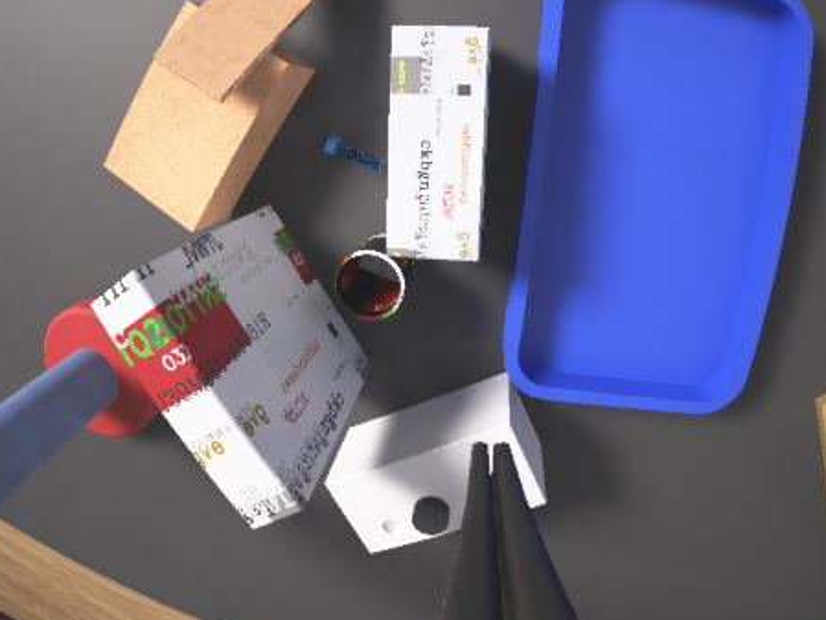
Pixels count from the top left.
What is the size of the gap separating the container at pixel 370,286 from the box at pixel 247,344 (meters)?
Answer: 0.020
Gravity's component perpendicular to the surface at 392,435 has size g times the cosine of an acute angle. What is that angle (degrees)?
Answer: 90
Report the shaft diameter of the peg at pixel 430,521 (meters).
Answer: 0.018
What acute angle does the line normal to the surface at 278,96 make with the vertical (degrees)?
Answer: 89
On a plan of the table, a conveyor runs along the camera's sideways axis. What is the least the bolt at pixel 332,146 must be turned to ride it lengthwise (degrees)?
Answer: 22
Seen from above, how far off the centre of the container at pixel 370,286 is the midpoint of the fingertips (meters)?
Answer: 0.057
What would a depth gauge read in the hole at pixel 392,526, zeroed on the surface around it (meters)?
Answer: 0.003
